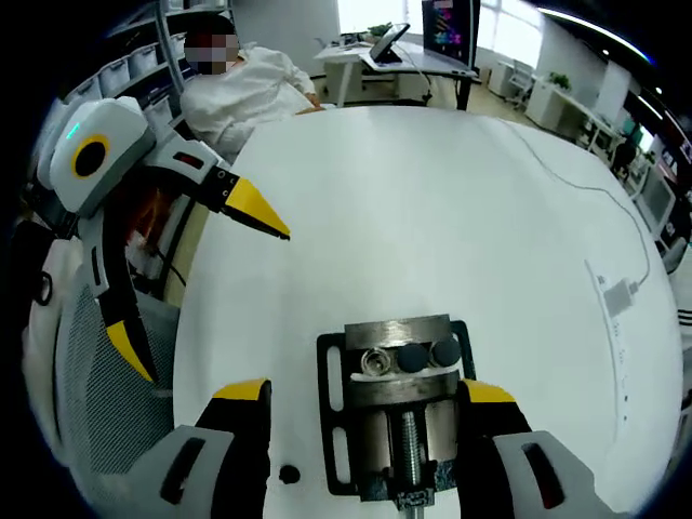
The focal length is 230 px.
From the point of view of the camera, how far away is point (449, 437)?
13.0 centimetres

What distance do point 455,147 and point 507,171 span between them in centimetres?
10.2

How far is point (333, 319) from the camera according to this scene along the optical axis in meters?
0.209

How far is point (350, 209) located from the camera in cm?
27.1

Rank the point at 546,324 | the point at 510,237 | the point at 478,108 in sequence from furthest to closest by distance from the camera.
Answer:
the point at 478,108 → the point at 510,237 → the point at 546,324

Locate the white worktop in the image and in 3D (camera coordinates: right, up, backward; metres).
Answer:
[433, 216], at (0.091, 0.070, -0.261)

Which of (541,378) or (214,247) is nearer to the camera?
(541,378)

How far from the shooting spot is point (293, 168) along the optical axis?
1.057ft

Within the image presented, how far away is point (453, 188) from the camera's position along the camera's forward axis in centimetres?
28.4

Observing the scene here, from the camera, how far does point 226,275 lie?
9.38 inches

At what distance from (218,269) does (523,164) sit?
54.0cm

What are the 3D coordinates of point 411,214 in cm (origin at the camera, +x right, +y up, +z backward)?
(6.5, 7.2, -26.3)

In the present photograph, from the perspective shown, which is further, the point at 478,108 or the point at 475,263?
the point at 478,108

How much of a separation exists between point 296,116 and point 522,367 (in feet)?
2.022

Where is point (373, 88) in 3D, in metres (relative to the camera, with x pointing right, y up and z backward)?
(0.221, 2.545, -2.357)

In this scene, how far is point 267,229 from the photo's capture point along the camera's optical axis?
5.21 inches

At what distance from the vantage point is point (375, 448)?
13.3 cm

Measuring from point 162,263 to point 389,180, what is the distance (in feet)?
4.790
